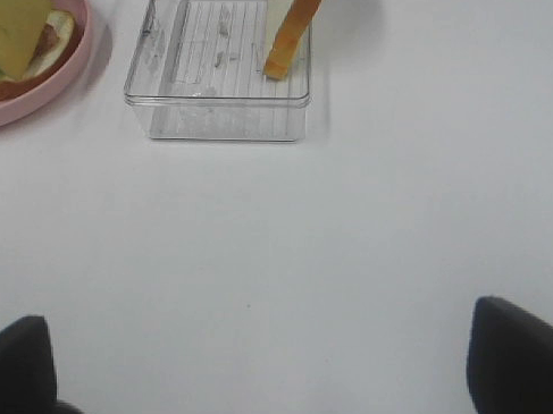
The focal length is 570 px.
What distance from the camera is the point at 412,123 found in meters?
0.42

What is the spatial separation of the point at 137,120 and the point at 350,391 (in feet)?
0.83

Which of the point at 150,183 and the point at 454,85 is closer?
the point at 150,183

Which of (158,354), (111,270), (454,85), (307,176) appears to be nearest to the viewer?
(158,354)

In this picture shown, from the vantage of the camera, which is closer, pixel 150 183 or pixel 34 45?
pixel 150 183

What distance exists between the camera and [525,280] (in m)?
0.35

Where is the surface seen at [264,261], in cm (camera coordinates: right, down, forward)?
(-0.8, 3.5, 36.2)

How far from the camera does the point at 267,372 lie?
322mm

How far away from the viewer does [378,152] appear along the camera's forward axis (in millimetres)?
410

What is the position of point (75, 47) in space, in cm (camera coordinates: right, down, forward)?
(-16.7, -13.3, 46.5)

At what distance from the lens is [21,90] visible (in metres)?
0.43

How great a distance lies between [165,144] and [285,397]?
20.5cm

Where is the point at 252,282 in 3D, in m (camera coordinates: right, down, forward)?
(-0.015, 0.047, 0.354)

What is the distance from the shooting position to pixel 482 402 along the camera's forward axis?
0.387 feet

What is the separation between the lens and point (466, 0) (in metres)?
0.50

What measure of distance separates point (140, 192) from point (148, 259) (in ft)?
0.18

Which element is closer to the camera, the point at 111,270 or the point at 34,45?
the point at 111,270

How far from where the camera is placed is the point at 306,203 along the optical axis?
387mm

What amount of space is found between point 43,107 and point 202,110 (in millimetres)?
145

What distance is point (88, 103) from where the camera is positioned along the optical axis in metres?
0.45

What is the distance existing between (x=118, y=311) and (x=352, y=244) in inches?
6.00

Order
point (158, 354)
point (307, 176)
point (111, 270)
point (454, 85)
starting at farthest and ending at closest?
point (454, 85), point (307, 176), point (111, 270), point (158, 354)

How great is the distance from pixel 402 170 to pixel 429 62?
0.11 metres
